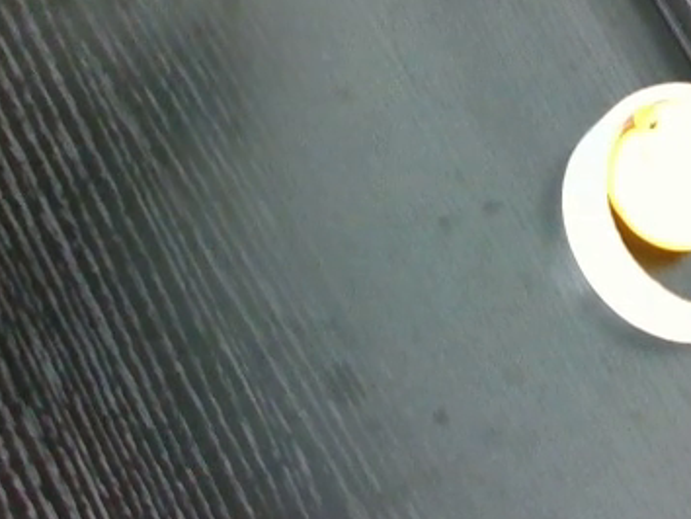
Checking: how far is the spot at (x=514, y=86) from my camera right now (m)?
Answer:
~0.420 m
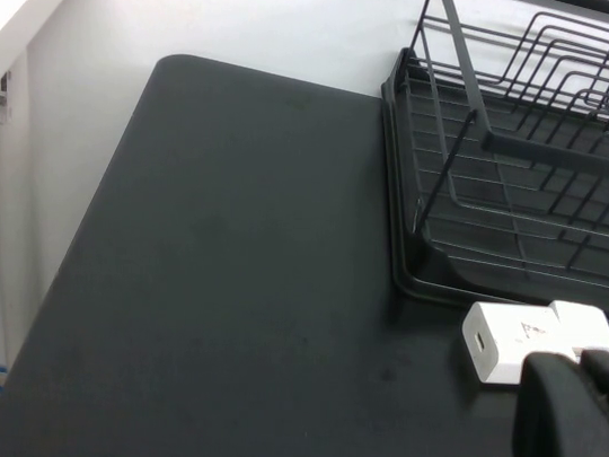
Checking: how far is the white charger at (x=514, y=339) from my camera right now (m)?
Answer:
~0.436 m
